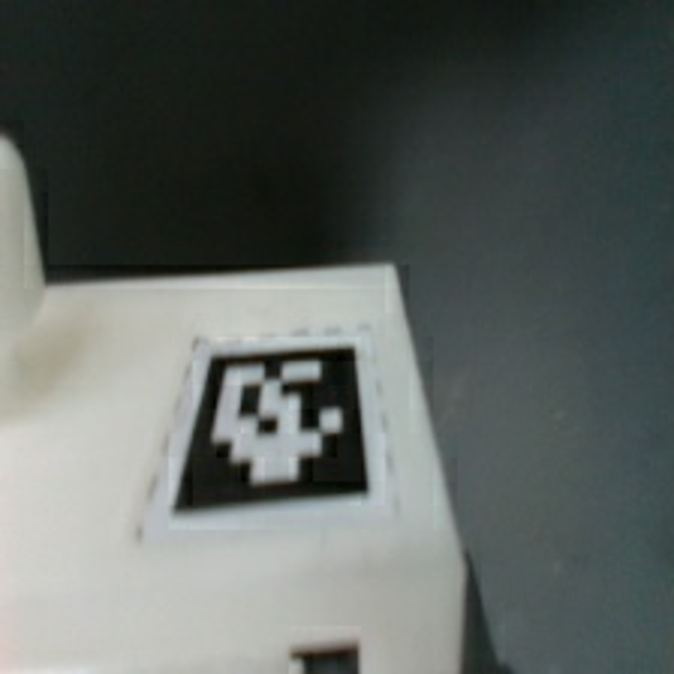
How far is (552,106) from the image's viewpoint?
109 mm

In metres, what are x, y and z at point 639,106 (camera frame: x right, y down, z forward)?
(0.068, -0.029, 0.109)

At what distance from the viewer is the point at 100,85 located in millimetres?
103

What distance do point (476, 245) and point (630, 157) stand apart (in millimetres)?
37

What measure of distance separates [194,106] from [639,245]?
0.107m

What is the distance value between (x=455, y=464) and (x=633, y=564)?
5.7 cm

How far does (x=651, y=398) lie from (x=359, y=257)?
8.1 cm

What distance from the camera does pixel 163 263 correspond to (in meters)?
0.112

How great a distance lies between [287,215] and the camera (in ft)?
0.364

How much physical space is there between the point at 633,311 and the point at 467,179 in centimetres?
4.8

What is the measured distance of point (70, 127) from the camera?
105 millimetres

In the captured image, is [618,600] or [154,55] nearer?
[154,55]

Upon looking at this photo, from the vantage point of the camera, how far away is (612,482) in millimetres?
131

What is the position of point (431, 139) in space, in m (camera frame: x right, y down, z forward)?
(0.021, -0.025, 0.109)

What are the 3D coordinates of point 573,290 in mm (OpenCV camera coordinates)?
(57, -6, 118)

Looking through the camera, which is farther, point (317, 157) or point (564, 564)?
point (564, 564)

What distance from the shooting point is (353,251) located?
114 mm

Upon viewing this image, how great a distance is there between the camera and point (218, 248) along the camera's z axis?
0.112 metres

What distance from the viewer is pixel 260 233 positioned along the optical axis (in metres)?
0.112

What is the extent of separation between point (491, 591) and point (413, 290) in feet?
0.191
